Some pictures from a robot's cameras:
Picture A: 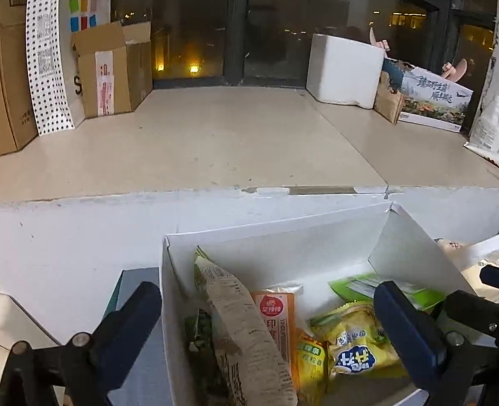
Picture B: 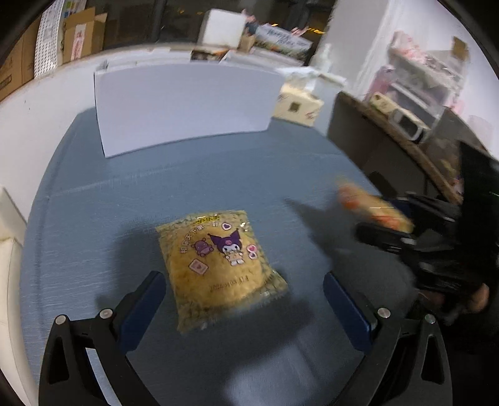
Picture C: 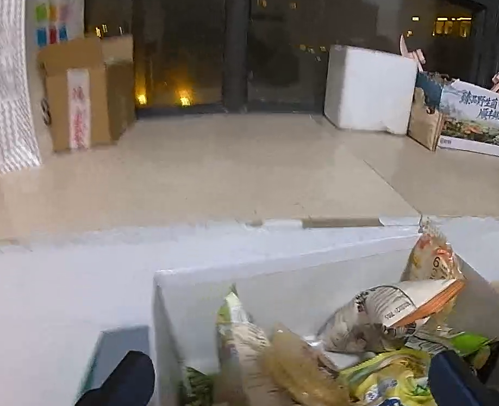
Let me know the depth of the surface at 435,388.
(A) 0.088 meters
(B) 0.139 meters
(A) 0.088 meters

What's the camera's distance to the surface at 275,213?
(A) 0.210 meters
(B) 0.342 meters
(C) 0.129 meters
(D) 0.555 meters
(B) 0.342 meters

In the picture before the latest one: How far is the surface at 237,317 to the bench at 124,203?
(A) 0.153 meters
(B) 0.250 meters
(A) 0.153 meters

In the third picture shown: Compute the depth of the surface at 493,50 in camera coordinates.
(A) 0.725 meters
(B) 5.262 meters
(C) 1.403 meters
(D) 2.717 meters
(A) 0.725 meters

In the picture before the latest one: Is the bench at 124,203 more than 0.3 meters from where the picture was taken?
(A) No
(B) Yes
(A) No

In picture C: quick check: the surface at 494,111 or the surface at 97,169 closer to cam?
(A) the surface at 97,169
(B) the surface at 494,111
(A) the surface at 97,169

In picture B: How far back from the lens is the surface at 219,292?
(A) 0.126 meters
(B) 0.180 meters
(A) 0.126 meters

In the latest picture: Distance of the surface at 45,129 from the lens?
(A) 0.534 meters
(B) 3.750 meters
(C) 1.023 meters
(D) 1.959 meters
(A) 0.534 meters

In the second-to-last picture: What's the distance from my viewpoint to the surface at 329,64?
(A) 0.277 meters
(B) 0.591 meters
(B) 0.591 meters

